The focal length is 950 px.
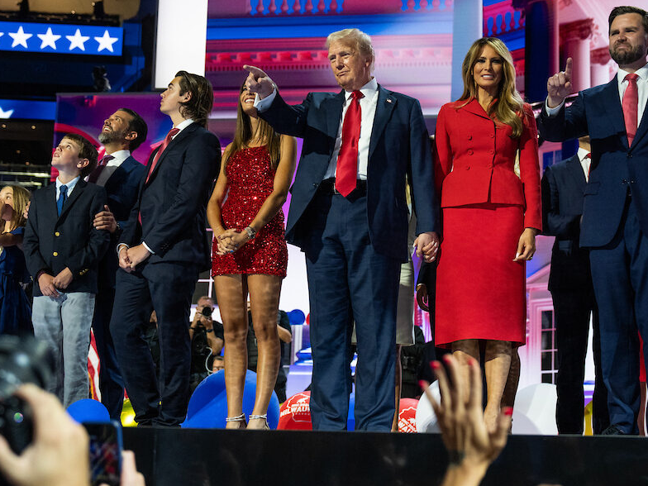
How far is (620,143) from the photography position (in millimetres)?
3297

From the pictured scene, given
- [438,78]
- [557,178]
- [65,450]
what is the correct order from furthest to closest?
[438,78] > [557,178] > [65,450]

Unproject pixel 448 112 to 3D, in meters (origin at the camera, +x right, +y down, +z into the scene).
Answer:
(0.44, -0.46, 3.36)

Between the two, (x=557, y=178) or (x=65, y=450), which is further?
(x=557, y=178)

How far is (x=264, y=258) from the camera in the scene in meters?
3.50

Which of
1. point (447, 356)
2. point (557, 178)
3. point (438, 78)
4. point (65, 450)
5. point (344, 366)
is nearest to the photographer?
point (65, 450)

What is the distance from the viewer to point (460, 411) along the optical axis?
1.24 m

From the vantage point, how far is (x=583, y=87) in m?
6.45

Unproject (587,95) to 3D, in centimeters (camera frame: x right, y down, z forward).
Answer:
(96, -54, 342)

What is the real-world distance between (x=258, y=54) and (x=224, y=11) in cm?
42

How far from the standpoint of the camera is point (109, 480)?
1.28 m

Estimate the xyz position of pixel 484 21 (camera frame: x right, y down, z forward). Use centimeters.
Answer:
(121, -167, 710)

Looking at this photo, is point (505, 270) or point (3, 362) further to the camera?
point (505, 270)

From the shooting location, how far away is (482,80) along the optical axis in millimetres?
3341

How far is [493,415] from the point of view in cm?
305

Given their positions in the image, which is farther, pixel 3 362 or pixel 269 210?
pixel 269 210

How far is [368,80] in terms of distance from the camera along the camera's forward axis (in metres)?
3.47

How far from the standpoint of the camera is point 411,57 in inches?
277

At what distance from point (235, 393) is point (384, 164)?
3.32ft

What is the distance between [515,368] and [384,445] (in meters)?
1.00

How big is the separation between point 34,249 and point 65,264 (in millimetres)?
219

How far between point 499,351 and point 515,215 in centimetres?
47

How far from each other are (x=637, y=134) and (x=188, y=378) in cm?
185
